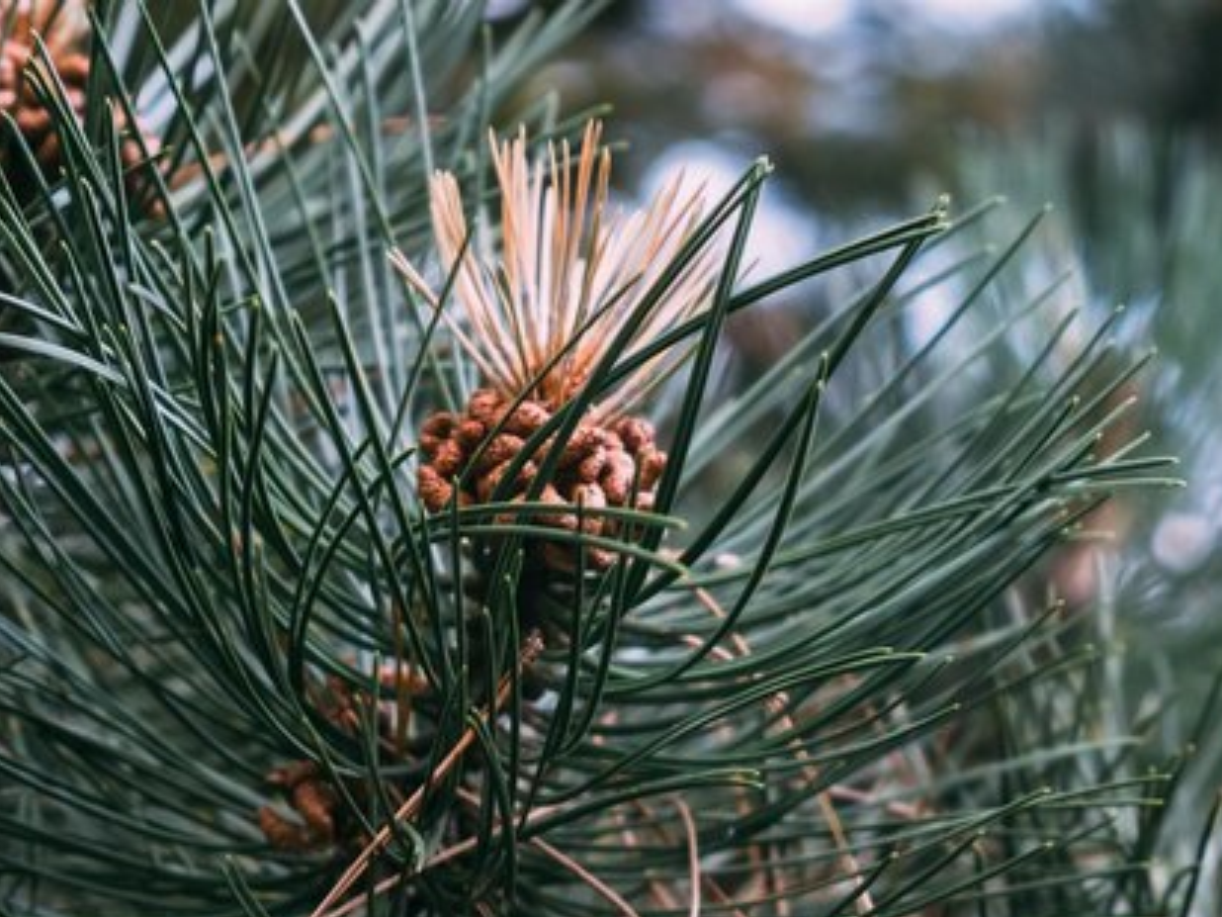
> What is the distance between the camera and the small cone cluster near 556,342? Answer in a sentence.
The camera sees the small cone cluster near 556,342 at a depth of 527 mm.
> Estimate the actual length of the small cone cluster near 556,342. Answer in a sentence.
Physically, the small cone cluster near 556,342 is about 68 mm in length.
> Grasp planning: width of the small cone cluster near 556,342? Answer in a sentence.
The width across the small cone cluster near 556,342 works out to 42 mm.
